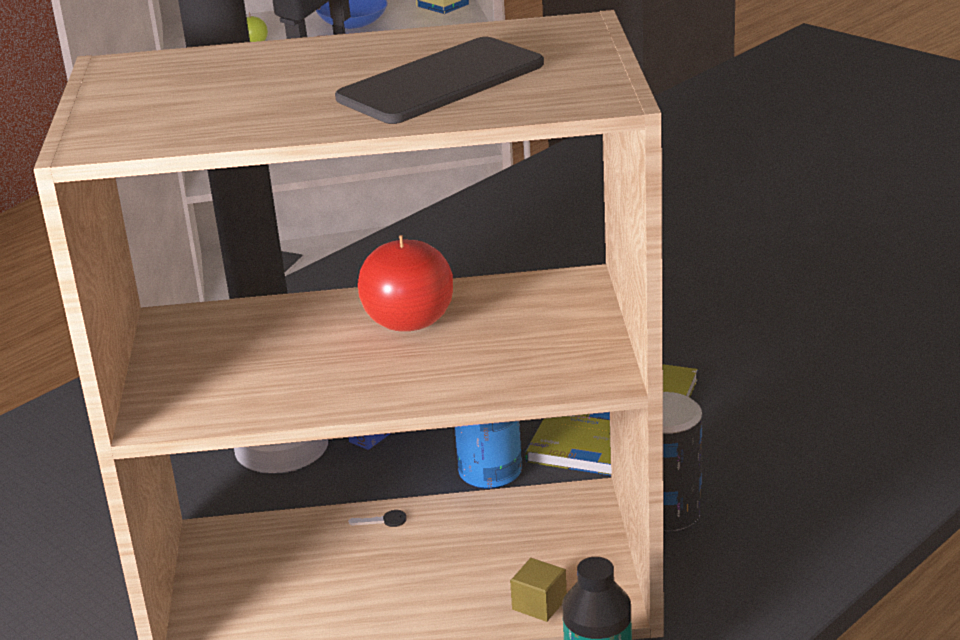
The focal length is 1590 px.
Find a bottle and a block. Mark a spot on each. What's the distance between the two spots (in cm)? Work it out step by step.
Bottle: at (596, 604), depth ≈ 128.5 cm
Block: at (538, 589), depth ≈ 139.0 cm
Gap across the image ≈ 4.3 cm
Depth gap = 139.0 - 128.5 = 10.5 cm
Distance = √(gap across the image² + depth gap²) = √(4.3² + 10.5²) = 11.3 cm
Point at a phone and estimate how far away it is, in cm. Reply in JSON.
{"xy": [438, 79], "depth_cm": 121.0}
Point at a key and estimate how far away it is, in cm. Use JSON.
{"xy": [387, 519], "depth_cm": 154.2}
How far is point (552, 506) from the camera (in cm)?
155.0
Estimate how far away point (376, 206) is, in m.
3.48
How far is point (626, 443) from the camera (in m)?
1.44
